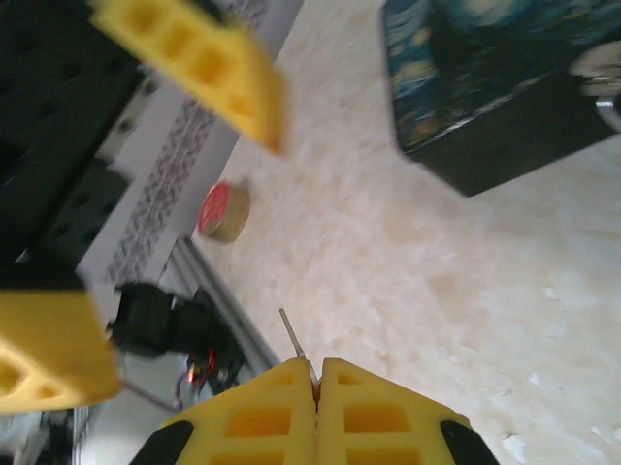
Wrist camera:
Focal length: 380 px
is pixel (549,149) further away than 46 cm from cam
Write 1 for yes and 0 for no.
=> 0
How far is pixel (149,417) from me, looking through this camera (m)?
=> About 0.634 m.
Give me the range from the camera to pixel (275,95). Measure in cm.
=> Looks like 11.7 cm.
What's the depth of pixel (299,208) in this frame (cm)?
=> Looks like 49.5 cm.
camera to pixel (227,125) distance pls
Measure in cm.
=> It's 78.0 cm away.
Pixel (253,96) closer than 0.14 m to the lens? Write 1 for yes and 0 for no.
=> 1
